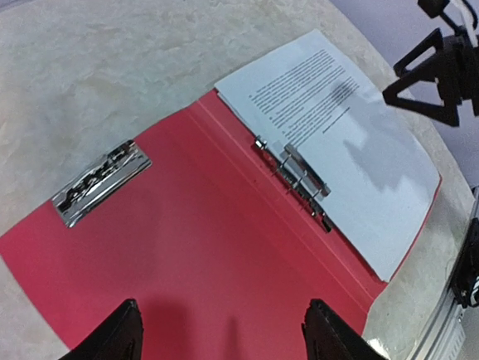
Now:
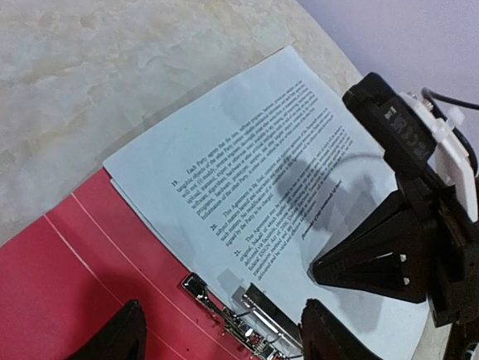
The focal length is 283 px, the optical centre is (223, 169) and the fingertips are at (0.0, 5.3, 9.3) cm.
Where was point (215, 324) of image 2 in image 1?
[269, 169]
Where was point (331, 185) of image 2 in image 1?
[342, 109]
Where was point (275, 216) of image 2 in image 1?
[305, 118]
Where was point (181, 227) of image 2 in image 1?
[253, 117]
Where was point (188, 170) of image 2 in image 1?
[257, 91]
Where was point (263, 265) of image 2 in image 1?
[298, 141]
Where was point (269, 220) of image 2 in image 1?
[302, 119]
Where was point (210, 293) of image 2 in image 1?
[268, 149]
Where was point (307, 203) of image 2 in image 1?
[326, 116]
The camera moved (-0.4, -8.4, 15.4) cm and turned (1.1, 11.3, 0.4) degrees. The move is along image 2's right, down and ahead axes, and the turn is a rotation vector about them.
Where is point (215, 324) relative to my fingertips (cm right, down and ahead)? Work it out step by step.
Match in image 1: (269, 169)
Lens distortion: too large to triangulate
Depth ≈ 14.8 cm
Right of the camera ≈ -0.4 cm
Down from the camera ≈ 9.0 cm
Offset = (right, down, depth) - fingertips = (-0.4, 9.0, 14.8) - (0.0, 5.3, 9.3) = (-0.4, 3.7, 5.5) cm
Between the fingers? no
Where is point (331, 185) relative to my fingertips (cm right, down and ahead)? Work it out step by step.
Match in image 1: (342, 109)
Lens distortion: too large to triangulate
Depth ≈ 22.0 cm
Right of the camera ≈ 8.9 cm
Down from the camera ≈ 1.3 cm
Offset = (right, down, depth) - fingertips = (8.9, 1.3, 22.0) - (0.0, 5.3, 9.3) = (8.9, -4.0, 12.7) cm
Between the fingers? no
